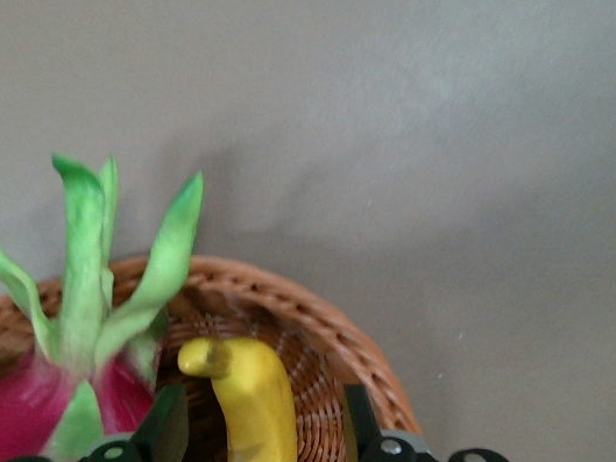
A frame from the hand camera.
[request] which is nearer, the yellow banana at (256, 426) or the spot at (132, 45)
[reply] the yellow banana at (256, 426)
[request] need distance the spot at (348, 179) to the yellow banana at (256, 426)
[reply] 154 mm
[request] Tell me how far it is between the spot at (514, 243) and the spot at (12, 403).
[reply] 284 mm
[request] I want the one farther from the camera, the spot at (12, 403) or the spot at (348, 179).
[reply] the spot at (348, 179)
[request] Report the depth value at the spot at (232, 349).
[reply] 223 mm
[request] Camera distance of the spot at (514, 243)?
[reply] 292 mm
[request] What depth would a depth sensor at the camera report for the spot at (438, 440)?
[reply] 297 mm
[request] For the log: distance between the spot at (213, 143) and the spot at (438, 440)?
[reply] 243 mm
